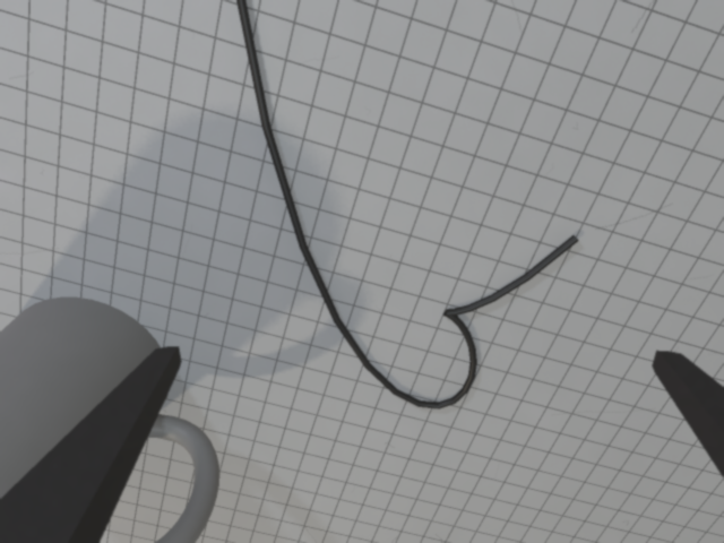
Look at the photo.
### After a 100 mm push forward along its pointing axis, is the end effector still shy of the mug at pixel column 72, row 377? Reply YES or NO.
NO.

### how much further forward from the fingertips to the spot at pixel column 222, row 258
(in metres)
0.123

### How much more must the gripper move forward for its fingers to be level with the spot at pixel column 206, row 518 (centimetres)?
5.4

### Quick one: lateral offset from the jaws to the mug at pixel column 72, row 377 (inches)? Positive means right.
-4.6

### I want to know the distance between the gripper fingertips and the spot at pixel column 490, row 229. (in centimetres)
13.1

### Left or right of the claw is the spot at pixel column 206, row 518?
left

